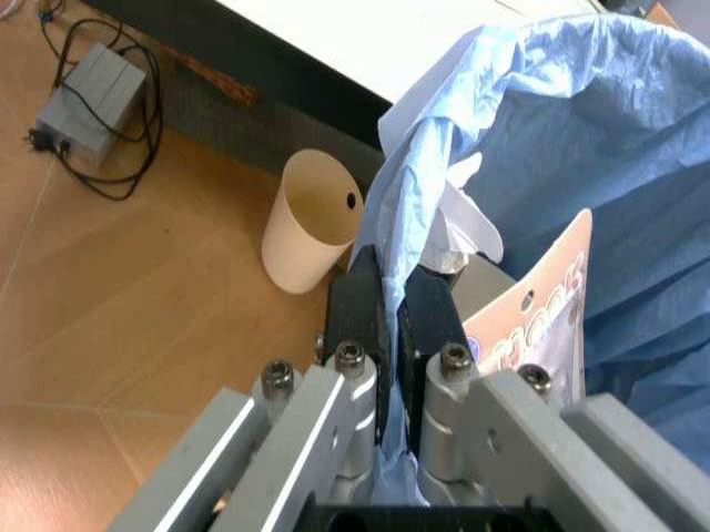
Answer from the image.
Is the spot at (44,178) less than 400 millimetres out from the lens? Nope
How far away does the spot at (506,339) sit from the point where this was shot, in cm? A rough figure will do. About 15 centimetres
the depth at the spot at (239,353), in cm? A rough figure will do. About 89 centimetres
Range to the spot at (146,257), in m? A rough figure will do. About 0.86 metres
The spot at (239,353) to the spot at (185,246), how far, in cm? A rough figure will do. About 25 centimetres
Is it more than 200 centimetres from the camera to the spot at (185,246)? Nope
